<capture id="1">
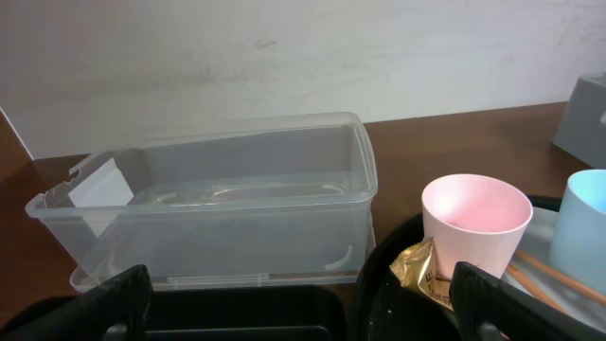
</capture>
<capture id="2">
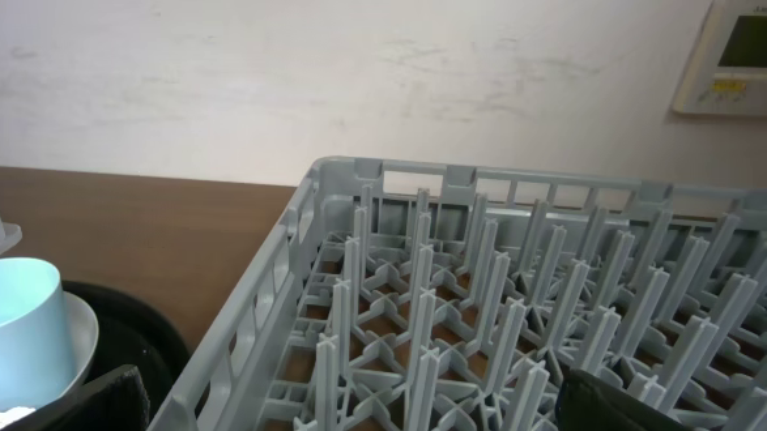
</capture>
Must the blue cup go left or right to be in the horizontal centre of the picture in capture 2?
right

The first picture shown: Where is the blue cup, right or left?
right

